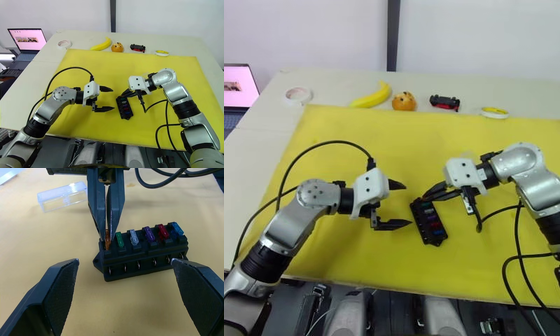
**Depth to the purple fuse at (149,234), please.
(A) 15 centimetres (B) 23 centimetres**
(A)

**Could you estimate how far the blue fuse at (175,229) is from the camera?
(A) 15 centimetres (B) 32 centimetres**
(A)

**How far would I have to move to get from the green fuse at (119,240) to the blue fuse at (175,229) in a straight line?
(A) 3 centimetres (B) 6 centimetres (C) 11 centimetres**
(B)

**Depth reading at the spot at pixel (152,250)?
(A) 9 centimetres (B) 14 centimetres (C) 5 centimetres**
(B)

**Give the depth of the green fuse at (119,240) relative to the camera.
(A) 54 centimetres (B) 15 centimetres (C) 28 centimetres (D) 105 centimetres**
(B)

**Quick one: depth of the red fuse at (162,231)?
(A) 10 centimetres (B) 15 centimetres (C) 37 centimetres (D) 23 centimetres**
(B)

